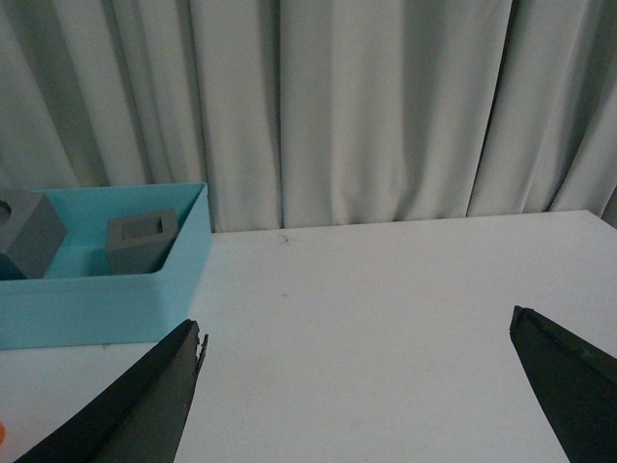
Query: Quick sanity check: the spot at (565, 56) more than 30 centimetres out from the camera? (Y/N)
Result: Y
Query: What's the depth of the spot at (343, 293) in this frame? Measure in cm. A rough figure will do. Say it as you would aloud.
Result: fifty-three centimetres
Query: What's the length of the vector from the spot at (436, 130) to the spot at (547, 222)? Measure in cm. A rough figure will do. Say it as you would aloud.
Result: twenty-seven centimetres
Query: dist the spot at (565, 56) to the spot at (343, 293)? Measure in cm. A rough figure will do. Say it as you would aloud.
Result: forty-six centimetres
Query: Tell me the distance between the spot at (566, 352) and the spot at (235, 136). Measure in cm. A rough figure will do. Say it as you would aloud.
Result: fifty-five centimetres
